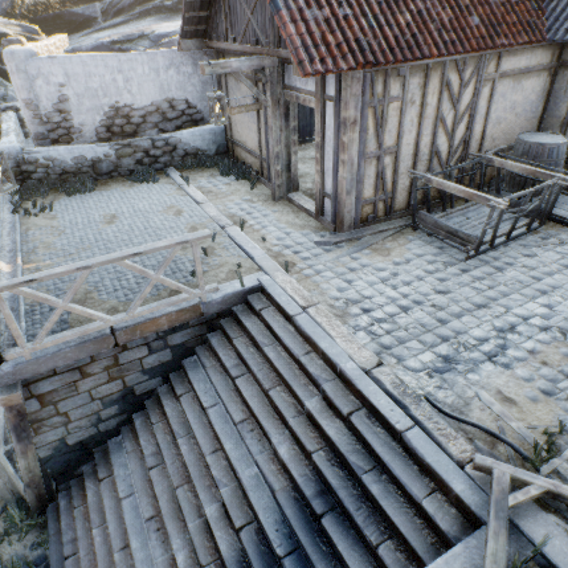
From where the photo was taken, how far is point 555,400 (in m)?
4.87

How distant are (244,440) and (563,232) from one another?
6836 millimetres

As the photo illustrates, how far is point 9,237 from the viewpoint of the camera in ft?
28.2

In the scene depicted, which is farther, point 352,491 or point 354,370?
point 354,370

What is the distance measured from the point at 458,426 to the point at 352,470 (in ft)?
4.00

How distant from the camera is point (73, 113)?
421 inches

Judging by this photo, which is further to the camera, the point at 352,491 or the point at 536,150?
the point at 536,150

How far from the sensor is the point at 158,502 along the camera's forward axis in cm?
606

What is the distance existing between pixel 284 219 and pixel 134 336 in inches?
160

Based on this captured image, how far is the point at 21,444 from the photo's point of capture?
6.26 metres

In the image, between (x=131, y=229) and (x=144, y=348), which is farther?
(x=131, y=229)

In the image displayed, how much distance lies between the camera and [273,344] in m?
6.24

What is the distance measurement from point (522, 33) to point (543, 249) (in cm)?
401

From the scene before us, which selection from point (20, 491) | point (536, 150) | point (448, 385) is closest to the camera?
point (448, 385)

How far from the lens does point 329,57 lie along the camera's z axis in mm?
6274

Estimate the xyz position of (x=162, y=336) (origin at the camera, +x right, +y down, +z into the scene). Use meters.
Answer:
(-1.93, 0.83, 6.62)

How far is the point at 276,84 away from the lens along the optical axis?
8.25 metres

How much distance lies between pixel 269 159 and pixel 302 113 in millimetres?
3835

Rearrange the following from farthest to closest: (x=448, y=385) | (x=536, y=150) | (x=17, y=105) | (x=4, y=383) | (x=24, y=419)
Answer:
(x=17, y=105) → (x=536, y=150) → (x=24, y=419) → (x=4, y=383) → (x=448, y=385)

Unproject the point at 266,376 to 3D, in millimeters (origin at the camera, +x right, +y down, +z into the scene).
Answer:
(-252, 1298, 5990)

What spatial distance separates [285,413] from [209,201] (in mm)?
5755

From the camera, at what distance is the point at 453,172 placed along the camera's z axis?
27.1ft

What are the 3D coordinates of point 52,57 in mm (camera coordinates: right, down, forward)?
(-5648, -5514, 9944)
